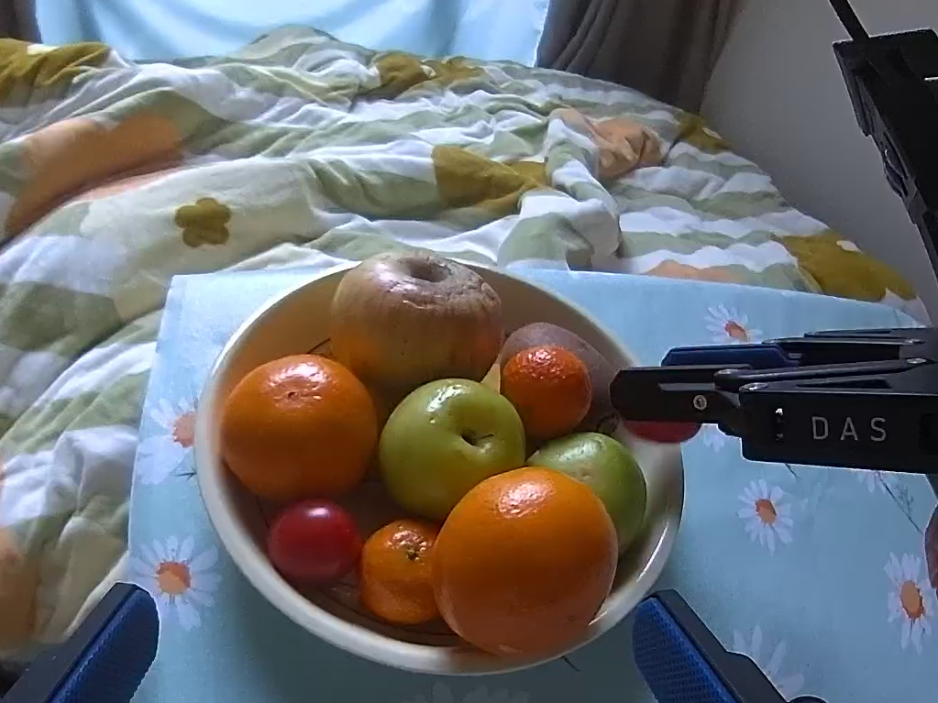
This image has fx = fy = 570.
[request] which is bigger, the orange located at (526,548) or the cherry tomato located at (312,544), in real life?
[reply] the orange
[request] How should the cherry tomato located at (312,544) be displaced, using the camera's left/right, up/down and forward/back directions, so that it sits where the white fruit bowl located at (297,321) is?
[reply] 18 millimetres left; 87 millimetres up; 74 millimetres forward
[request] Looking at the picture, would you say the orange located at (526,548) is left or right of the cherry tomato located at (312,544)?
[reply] right
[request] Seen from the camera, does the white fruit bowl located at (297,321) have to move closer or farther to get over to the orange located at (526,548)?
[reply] closer
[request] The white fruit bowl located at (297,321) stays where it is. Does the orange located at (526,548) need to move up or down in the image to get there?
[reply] up
